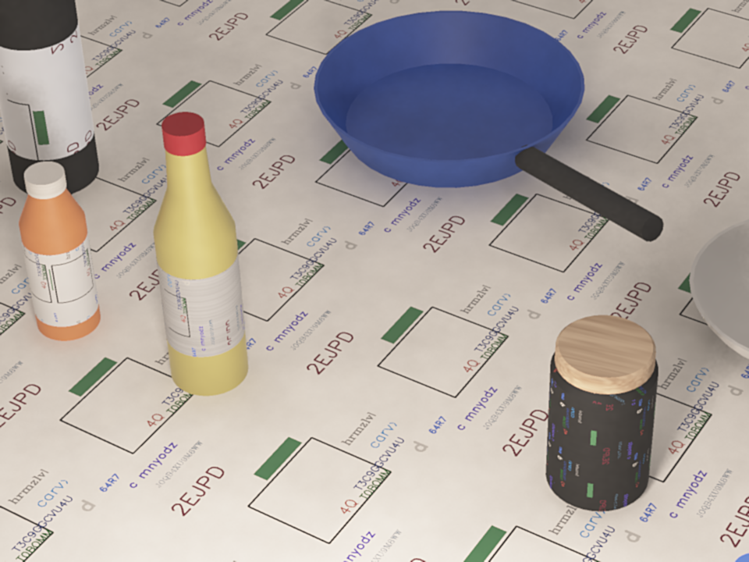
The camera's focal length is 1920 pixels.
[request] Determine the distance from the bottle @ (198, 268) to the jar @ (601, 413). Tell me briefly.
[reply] 0.31m
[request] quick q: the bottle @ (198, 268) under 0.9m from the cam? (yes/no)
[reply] no
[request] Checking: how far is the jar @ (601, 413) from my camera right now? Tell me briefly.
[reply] 1.29m.
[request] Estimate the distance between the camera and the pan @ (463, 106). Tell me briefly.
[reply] 1.75m from the camera.
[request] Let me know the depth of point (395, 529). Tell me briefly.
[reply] 1.35m from the camera.
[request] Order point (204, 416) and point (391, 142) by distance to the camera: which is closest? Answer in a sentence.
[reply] Point (204, 416) is the nearer one.
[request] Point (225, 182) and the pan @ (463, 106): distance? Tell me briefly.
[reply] roughly 0.23m
